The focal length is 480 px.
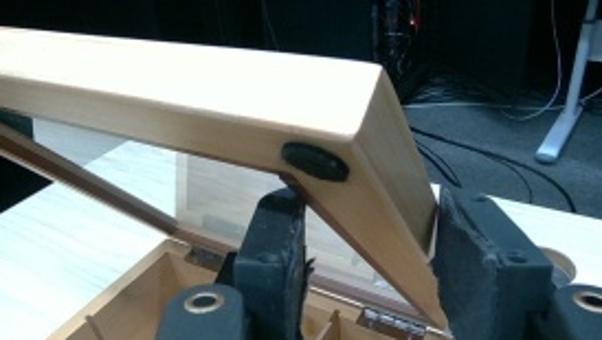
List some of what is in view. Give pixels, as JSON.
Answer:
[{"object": "lid", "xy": [139, 95]}]

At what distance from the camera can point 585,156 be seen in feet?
5.55

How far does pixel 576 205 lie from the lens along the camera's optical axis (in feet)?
4.82

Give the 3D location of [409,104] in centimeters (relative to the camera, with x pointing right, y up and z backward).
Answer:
(50.3, 30.0, -217.9)

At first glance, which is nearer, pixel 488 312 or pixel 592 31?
pixel 488 312

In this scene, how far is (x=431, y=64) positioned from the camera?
2248mm

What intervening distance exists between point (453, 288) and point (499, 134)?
1957mm

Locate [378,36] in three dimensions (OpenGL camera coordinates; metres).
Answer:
(0.317, 0.535, -1.922)

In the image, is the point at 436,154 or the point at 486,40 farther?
the point at 486,40

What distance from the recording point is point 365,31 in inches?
66.70

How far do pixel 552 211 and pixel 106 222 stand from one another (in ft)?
1.49

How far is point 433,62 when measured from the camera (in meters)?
2.24

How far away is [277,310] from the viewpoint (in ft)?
0.24

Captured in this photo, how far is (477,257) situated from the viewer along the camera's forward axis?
7.6cm

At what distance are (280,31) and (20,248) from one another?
4.491 ft

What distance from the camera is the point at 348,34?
1707 millimetres

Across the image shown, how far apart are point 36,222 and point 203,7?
1241mm

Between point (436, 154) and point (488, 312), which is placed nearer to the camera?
point (488, 312)
